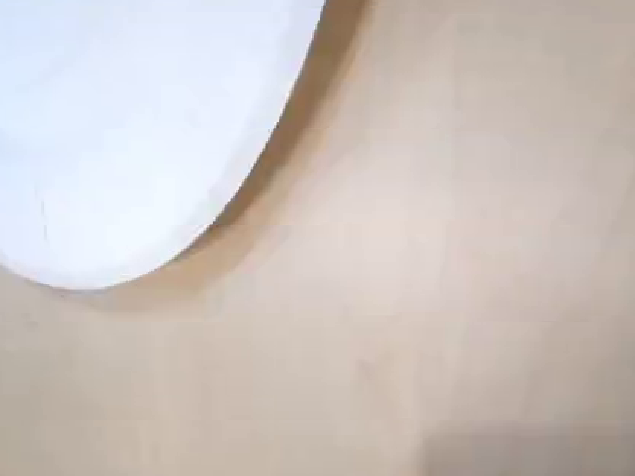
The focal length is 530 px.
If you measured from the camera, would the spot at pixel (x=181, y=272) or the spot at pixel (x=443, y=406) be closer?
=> spot at pixel (x=443, y=406)
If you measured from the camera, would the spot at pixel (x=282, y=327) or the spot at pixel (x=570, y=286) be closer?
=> spot at pixel (x=570, y=286)
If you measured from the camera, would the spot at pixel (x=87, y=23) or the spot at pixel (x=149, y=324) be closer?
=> spot at pixel (x=87, y=23)
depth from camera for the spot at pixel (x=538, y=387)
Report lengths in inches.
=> 4.0
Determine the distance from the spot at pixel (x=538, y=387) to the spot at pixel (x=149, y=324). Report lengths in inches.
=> 3.8
